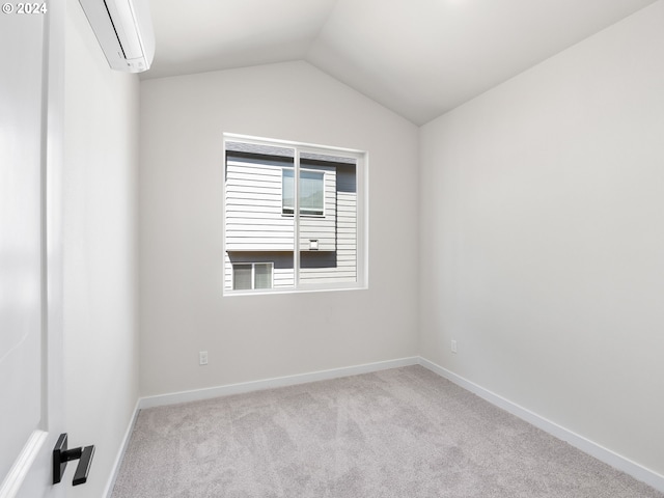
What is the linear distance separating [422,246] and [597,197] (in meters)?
1.73

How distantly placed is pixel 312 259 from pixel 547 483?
2.40m

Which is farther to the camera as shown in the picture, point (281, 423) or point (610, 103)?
point (281, 423)

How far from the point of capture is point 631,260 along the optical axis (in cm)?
194

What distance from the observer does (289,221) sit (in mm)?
3371

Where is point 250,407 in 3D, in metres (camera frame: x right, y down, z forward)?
(-0.64, 1.24, 2.73)

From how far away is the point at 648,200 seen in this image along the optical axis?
186cm

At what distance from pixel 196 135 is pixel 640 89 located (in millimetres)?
2949

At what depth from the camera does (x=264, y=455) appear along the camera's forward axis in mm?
2113

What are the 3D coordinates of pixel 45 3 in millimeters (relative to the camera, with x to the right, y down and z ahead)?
(-515, -440, 626)

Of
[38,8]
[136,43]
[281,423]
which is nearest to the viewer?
[38,8]

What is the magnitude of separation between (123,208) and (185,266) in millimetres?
772

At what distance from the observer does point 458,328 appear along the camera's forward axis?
10.5 feet

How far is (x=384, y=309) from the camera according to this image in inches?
141

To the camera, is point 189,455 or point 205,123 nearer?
point 189,455

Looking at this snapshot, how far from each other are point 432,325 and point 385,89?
234cm

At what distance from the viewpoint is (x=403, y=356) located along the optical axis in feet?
12.0

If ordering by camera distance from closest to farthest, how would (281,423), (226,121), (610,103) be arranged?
(610,103) < (281,423) < (226,121)

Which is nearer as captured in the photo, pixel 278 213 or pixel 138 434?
pixel 138 434

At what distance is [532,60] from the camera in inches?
95.1

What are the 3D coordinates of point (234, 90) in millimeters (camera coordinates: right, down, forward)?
(-827, -1349, 2975)

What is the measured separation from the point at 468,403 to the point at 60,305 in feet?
9.49

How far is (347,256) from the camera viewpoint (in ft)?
11.9
